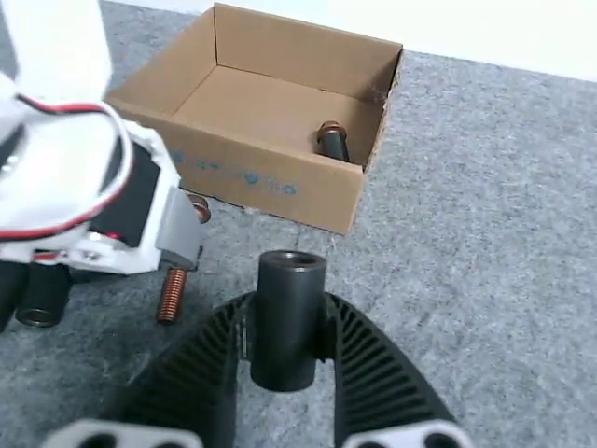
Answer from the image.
Measure how much further back the box at x=281, y=182 is relative to the black sleeve at x=287, y=313. Answer in centimetres. Return JSON.
=> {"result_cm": 11.5}
Given 10 cm, is the held bolt at x=174, y=292 nearer the camera than that? Return JSON.
=> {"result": false}
Which one is less deep in the scene, the surface at x=220, y=77 or the surface at x=160, y=339? Return JSON.
=> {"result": "surface at x=160, y=339"}
Work out how far the surface at x=556, y=116 is from the camera's viewpoint. Answer in centimetres. Return JSON.
=> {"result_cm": 35.6}
How far does the box at x=281, y=182 sit from the held bolt at x=174, y=292, in centimetres? Return JSON.
=> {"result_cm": 8.0}
Estimate the real-world distance between the black sleeve at x=287, y=313 and the surface at x=256, y=167. Answer in centimetres. Return JSON.
=> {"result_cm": 12.7}
Does the camera see the surface at x=187, y=306 from a shorter distance than the surface at x=358, y=37? Return JSON.
=> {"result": true}
Find out if the surface at x=256, y=167 is farther than 40 cm from the camera
Return JSON.
=> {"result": false}
